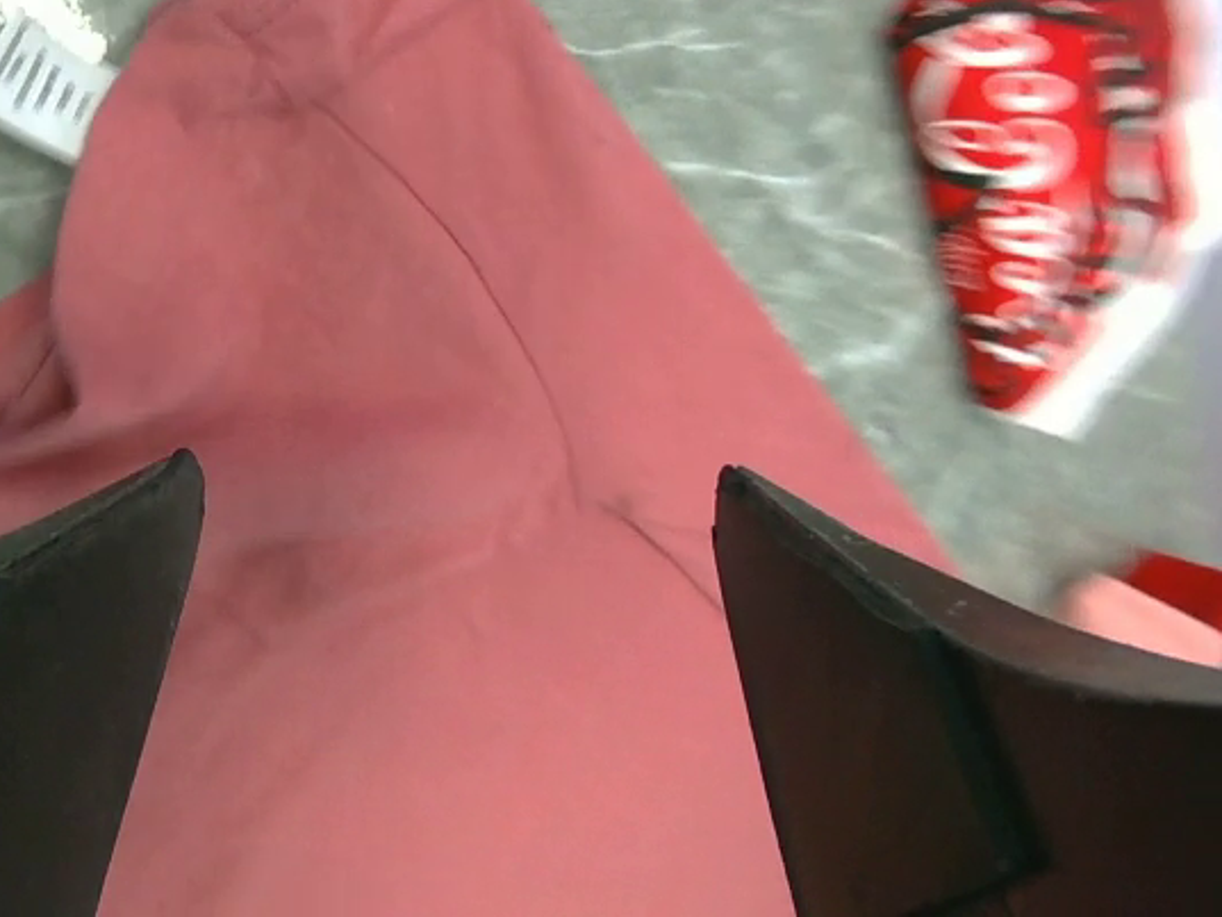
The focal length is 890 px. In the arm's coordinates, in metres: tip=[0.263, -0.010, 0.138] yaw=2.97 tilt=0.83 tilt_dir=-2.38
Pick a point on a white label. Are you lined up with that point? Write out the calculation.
White label: pixel (35, 85)
Going straight down, the gripper lands at: (225, 342)
Error right in the picture ≈ -0.044 m
Error up in the picture ≈ 0.068 m
Picture right, in the arm's axes = (cos(yaw), sin(yaw)) = (cos(2.97), sin(2.97)) = (-0.985, 0.171)
Picture up, in the arm's axes = (-sin(yaw), cos(yaw)) = (-0.171, -0.985)
Move = error right * picture right + error up * picture up = -0.044 * (-0.985, 0.171) + 0.068 * (-0.171, -0.985) = (0.032, -0.075) m
New position = tip + move = (0.263, -0.010) + (0.032, -0.075) = (0.295, -0.085) m
Length of the move = sqrt(0.032^2 + (-0.075)^2) = 0.082 m
Lined up (within 0.02 m)? 0.082 >= 0.02, so no
